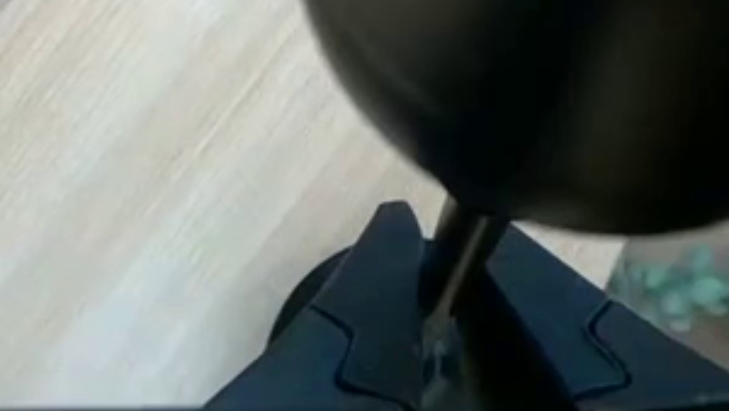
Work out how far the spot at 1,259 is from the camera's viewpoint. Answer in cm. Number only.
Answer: 21.9
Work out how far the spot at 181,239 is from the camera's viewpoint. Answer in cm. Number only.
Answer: 22.1
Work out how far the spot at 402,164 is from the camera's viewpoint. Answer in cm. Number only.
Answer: 22.8
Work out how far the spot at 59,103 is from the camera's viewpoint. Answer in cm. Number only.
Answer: 23.3
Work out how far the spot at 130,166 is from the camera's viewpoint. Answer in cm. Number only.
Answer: 22.7
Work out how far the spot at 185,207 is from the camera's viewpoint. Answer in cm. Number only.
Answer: 22.4
